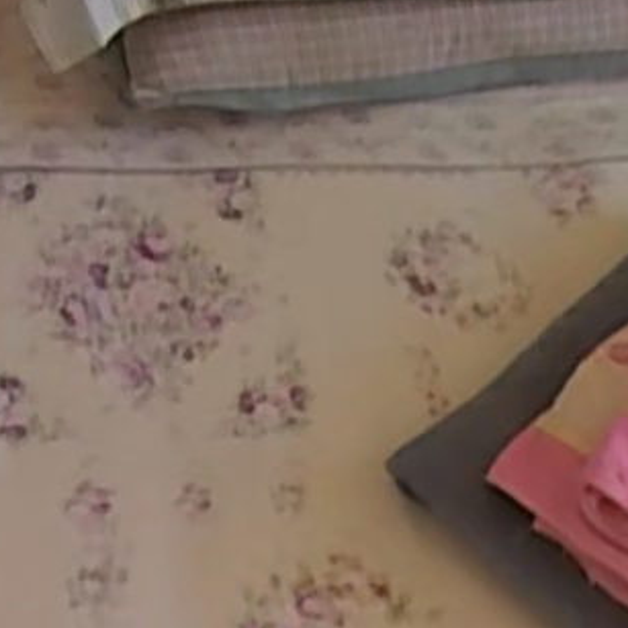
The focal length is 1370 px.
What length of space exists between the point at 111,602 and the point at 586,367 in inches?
13.75

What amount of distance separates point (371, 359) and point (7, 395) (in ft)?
0.901

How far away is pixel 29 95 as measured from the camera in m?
1.254

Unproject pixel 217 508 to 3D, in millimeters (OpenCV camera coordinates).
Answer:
(-67, 134, 969)

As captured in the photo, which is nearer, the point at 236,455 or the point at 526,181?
the point at 236,455

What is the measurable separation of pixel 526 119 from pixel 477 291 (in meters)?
0.224

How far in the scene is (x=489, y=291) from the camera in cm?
109.5

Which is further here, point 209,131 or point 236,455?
point 209,131

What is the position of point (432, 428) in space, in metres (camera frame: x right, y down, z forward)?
(0.083, 0.079, 0.970)

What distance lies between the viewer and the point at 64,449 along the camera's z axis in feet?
3.316

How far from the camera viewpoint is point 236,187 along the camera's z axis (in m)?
1.176

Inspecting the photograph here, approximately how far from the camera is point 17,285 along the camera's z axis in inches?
43.00

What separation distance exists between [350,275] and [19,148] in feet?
1.078

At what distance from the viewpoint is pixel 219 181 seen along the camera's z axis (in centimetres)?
117.9

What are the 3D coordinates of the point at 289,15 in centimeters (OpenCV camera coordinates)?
(-2.1, -25.4, 115.3)

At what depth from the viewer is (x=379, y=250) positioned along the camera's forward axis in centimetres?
112.5

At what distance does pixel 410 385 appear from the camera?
103.4cm

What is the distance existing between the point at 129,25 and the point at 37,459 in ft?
1.245

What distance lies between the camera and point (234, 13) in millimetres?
1152

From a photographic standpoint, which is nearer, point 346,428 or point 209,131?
point 346,428

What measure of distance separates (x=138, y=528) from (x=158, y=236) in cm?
27.6
